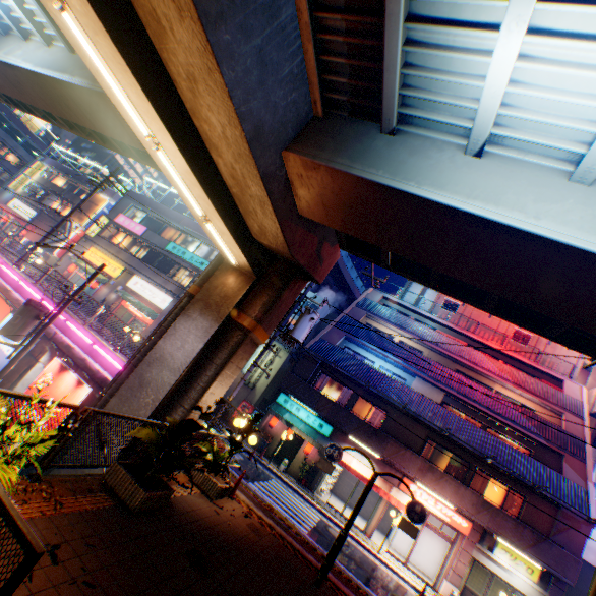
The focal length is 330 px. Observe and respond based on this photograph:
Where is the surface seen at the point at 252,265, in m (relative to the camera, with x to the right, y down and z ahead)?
(-1.49, -1.05, 10.82)

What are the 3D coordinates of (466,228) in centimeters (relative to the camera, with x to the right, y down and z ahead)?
(309, -127, 598)

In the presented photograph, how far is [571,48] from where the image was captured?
4.51 meters

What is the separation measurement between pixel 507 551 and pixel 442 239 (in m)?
19.3

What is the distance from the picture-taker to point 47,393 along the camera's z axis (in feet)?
43.6

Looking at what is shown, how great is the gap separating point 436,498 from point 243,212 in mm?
19186

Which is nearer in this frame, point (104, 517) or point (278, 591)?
point (104, 517)

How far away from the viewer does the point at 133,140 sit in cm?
1179

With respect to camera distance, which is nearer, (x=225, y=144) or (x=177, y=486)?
(x=225, y=144)

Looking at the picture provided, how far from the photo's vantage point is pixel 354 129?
7.18m

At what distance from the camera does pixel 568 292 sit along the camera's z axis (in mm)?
5780

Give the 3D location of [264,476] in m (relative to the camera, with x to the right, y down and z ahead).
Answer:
(-1.77, 9.60, 17.22)

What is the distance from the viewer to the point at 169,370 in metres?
10.3

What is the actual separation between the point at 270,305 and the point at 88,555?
7.73 meters

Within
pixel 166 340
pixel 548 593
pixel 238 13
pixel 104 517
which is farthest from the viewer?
pixel 548 593

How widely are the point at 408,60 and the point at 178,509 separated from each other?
1032cm

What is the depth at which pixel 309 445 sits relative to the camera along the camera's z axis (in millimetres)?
20982

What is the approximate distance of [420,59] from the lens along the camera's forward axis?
18.8 feet

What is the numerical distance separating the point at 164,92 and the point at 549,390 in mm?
28582

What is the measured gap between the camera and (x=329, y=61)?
6.62 meters

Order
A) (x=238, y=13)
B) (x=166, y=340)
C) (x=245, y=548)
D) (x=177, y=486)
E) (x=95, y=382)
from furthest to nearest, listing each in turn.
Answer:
(x=95, y=382) > (x=166, y=340) > (x=177, y=486) > (x=245, y=548) > (x=238, y=13)

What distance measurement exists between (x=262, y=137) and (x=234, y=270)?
571 cm

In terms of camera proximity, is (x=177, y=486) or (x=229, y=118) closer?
(x=229, y=118)
